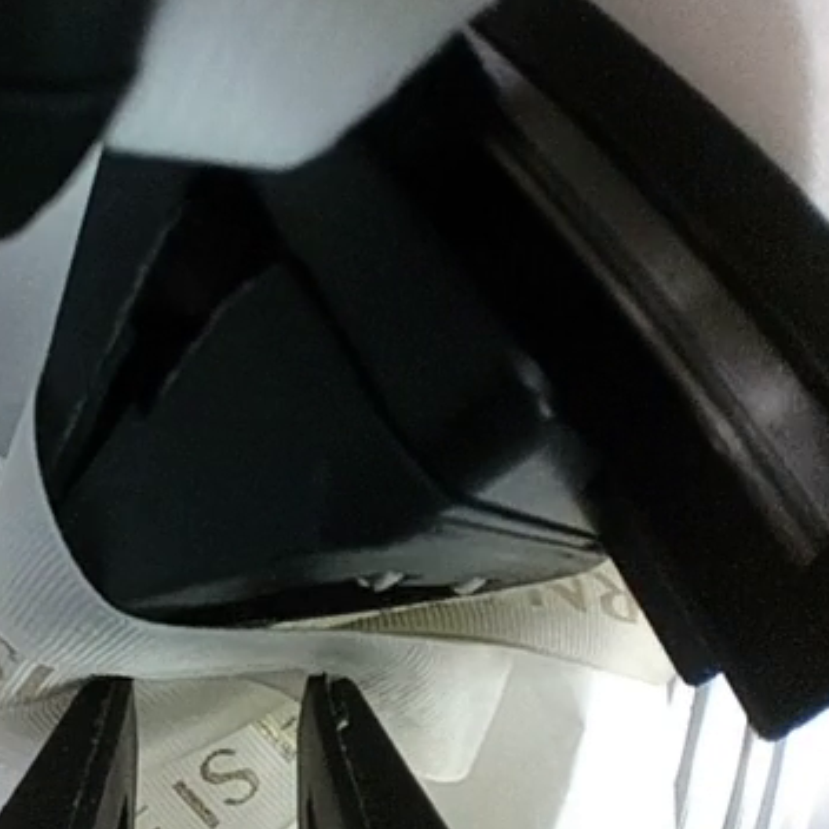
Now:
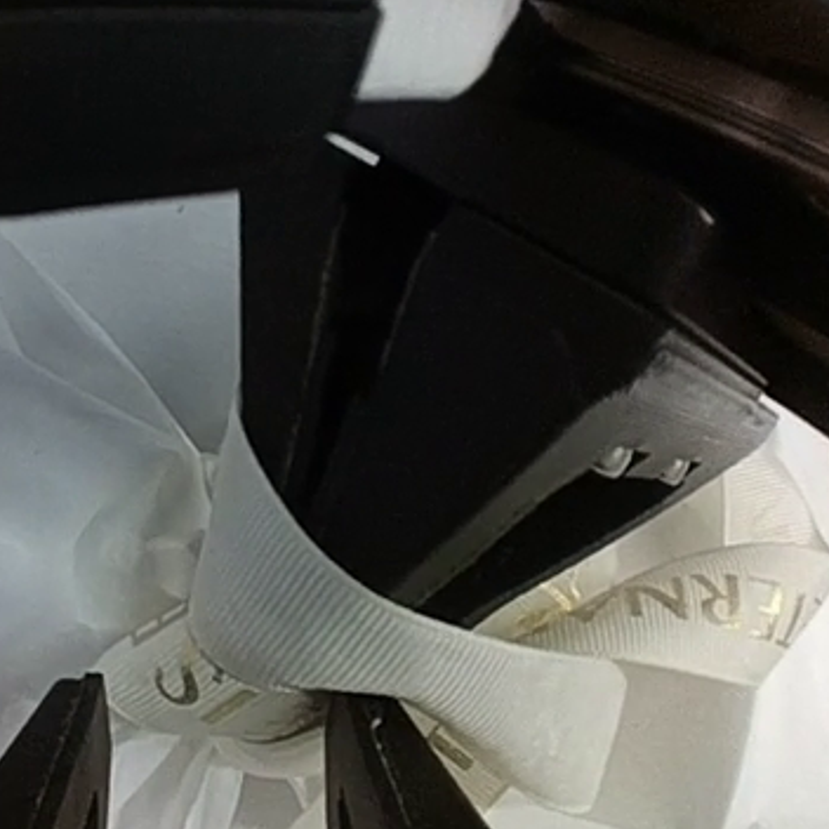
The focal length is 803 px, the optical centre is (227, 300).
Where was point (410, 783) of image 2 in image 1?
on the gripper
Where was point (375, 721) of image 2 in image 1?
on the gripper
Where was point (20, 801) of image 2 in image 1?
on the gripper
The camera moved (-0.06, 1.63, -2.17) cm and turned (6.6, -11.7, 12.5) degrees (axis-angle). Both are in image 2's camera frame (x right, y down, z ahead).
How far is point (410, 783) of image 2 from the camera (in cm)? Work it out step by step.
Match in image 1: it moves with the camera, so can't triangulate
Depth by eye ≈ 6.6 cm
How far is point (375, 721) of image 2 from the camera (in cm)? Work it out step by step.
Match in image 1: it moves with the camera, so can't triangulate
Depth by eye ≈ 7.8 cm
